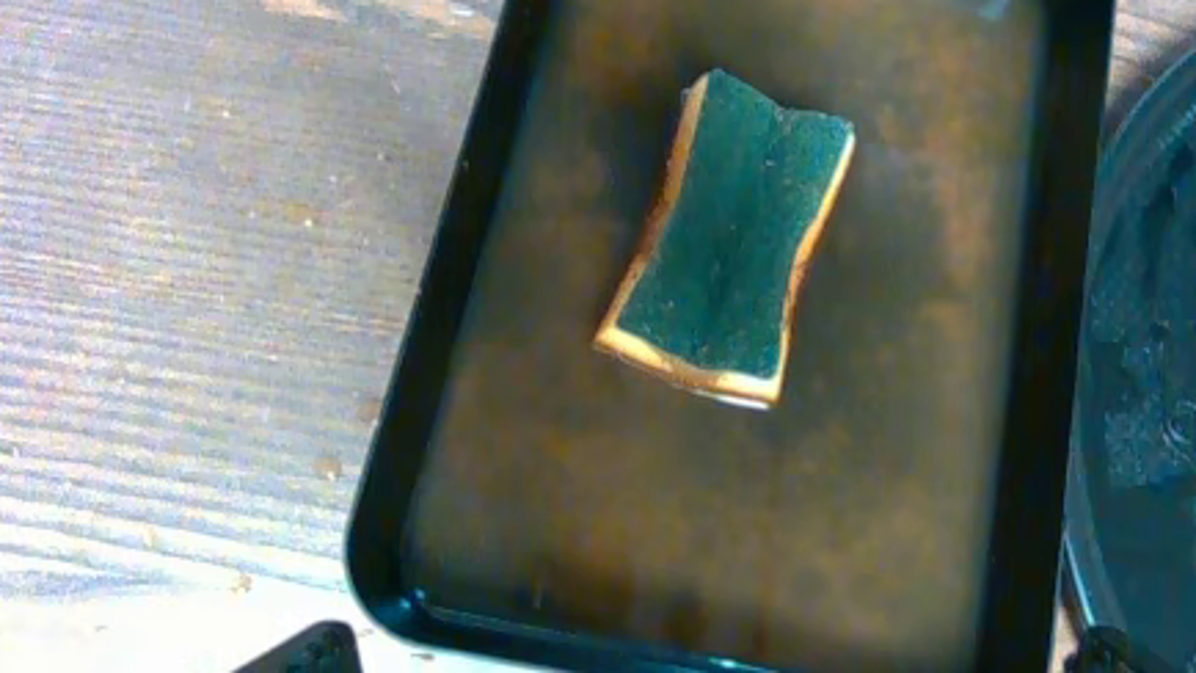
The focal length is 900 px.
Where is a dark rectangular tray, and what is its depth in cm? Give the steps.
Position in the image: (792, 558)
Edges: (444, 208), (1075, 328)
Span in pixels = sqrt((1075 - 444)^2 + (328 - 208)^2) = 642 px
Actual span: about 19.0 cm
Distance = focal length * actual span / span in pixels = 900 * 19.0 / 642 = 26.6 cm
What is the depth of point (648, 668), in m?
0.255
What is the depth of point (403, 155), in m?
0.286
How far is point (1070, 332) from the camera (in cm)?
27.0
